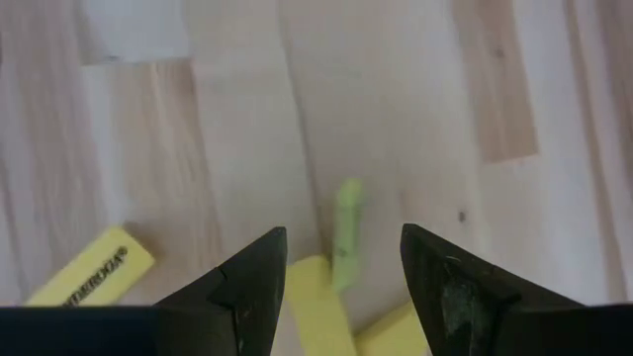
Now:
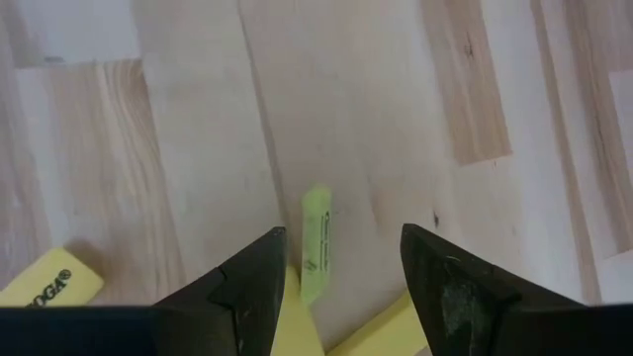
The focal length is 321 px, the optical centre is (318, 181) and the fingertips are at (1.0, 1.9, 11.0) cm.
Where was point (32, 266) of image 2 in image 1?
[93, 242]
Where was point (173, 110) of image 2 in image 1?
[218, 103]
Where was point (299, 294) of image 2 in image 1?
[330, 279]
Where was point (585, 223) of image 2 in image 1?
[612, 222]
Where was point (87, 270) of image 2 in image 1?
[140, 248]
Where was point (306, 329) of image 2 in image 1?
[334, 315]
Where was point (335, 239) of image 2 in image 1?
[365, 229]
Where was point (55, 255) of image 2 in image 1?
[113, 233]
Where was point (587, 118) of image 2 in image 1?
[618, 119]
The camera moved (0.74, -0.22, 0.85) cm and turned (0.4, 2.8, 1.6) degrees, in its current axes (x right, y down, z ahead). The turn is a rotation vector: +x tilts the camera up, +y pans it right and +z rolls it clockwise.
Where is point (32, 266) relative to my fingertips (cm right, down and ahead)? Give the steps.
In image 1: (93, 242)
Lens distortion: small
Without the rotation = (93, 242) rotated by (-0.4, -2.8, -1.6) degrees = (70, 253)
Parallax in x = 70 - 32 = 38 px
Pixels from centre = 70 - 318 = -248 px
Depth = (focal length * move right - pixels from centre * move ahead) / parallax = (321 * 0.74 - (-248) * 0.85) / 38 = (237.54 - (-210.8)) / 38 = 448.34 / 38 = 11.8 cm
Right of the camera: about -10.7 cm
Down from the camera: about 3.2 cm
From the fingertips = (right, down, depth) - fingertips = (-10.7, 3.2, 11.8) - (1.0, 1.9, 11.0) = (-11.7, 1.3, 0.8) cm
Would closing now pinch that exact spot? no
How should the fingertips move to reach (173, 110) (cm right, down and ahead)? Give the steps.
In image 1: (218, 103)
Lens distortion: small
Without the rotation = (218, 103) rotated by (-0.4, -2.8, -1.6) degrees = (199, 107)
Parallax in x = 199 - 173 = 26 px
Pixels from centre = 199 - 318 = -119 px
Depth = (focal length * move right - pixels from centre * move ahead) / parallax = (321 * 0.74 - (-119) * 0.85) / 26 = (237.54 - (-101.15)) / 26 = 338.69 / 26 = 13.0 cm
Right of the camera = (x - centre x) * depth / focal length = (173 - 318) * 13.0 / 321 = -5.9 cm
Down from the camera = (y - centre y) * depth / focal length = (110 - 181) * 13.0 / 321 = -2.9 cm
From the fingertips = (right, down, depth) - fingertips = (-5.9, -2.9, 13.0) - (1.0, 1.9, 11.0) = (-6.9, -4.8, 2.0) cm
Would closing now pinch that exact spot? no
